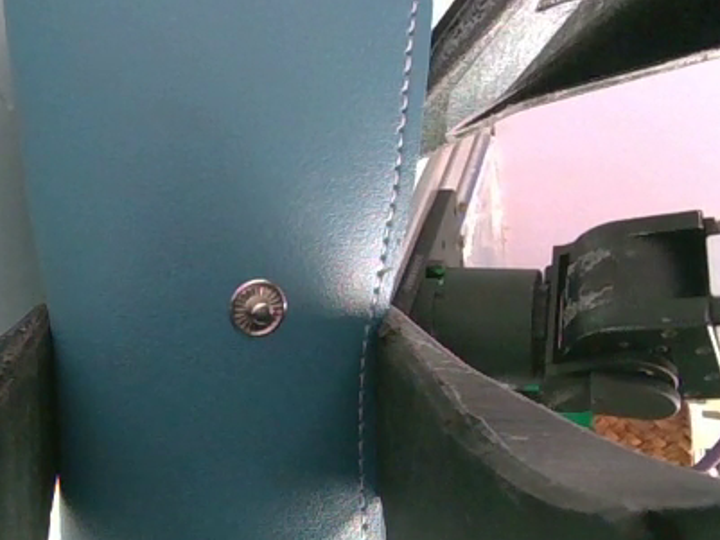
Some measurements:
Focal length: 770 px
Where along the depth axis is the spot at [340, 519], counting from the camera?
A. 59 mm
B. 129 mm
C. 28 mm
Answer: B
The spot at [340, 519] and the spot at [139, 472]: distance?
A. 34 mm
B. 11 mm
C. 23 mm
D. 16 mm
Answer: A
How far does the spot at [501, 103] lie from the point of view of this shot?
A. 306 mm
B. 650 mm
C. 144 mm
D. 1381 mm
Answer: C
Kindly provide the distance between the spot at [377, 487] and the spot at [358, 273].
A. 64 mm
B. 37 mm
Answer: B
